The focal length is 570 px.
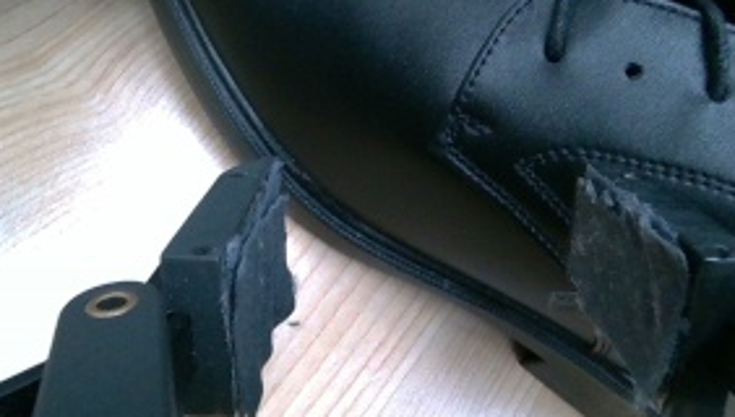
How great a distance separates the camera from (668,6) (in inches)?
4.80

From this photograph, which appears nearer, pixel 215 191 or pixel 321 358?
pixel 215 191

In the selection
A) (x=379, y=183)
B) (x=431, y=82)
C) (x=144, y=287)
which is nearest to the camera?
(x=144, y=287)

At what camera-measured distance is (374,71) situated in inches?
5.61

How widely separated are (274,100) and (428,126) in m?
0.047

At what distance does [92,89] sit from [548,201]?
132 millimetres

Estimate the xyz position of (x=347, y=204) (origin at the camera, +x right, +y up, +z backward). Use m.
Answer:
(-0.006, 0.001, -0.164)

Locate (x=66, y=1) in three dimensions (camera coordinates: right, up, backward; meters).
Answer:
(-0.091, 0.063, -0.170)

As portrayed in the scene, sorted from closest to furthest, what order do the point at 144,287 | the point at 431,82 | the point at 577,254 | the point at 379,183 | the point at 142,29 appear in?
the point at 144,287, the point at 577,254, the point at 431,82, the point at 379,183, the point at 142,29

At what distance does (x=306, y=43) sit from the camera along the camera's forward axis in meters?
0.149

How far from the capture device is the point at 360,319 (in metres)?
0.174

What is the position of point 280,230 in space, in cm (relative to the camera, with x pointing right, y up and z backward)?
(-1.6, -0.4, -10.2)

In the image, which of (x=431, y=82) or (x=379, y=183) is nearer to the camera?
(x=431, y=82)

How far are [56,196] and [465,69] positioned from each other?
11.4cm

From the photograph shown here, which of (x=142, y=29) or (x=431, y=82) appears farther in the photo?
(x=142, y=29)

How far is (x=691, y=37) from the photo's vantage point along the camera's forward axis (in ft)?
0.410

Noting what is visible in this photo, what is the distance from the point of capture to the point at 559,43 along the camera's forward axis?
0.114 meters

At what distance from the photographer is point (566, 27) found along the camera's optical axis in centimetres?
11.4

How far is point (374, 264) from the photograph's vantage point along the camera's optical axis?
172 mm

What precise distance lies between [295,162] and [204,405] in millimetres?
95

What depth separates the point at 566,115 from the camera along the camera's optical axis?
0.371ft

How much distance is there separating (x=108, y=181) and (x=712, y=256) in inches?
5.80

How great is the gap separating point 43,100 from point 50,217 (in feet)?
0.114
